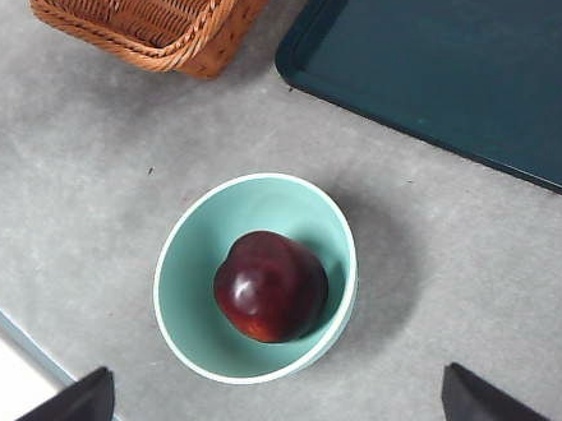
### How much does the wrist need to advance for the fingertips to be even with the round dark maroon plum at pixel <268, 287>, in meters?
0.168 m.

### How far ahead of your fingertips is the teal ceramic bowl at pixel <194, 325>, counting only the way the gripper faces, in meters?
Still 0.191 m.

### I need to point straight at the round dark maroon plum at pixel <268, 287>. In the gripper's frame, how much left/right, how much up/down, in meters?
It's 0.006 m to the left and 0.057 m down.

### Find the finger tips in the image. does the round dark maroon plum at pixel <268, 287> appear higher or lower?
The round dark maroon plum at pixel <268, 287> is higher in the image.

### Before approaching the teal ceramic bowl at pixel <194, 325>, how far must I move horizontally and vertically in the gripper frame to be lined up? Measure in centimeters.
The alignment correction needed for the teal ceramic bowl at pixel <194, 325> in the gripper's own frame is 4.9 cm to the left and 9.3 cm down.

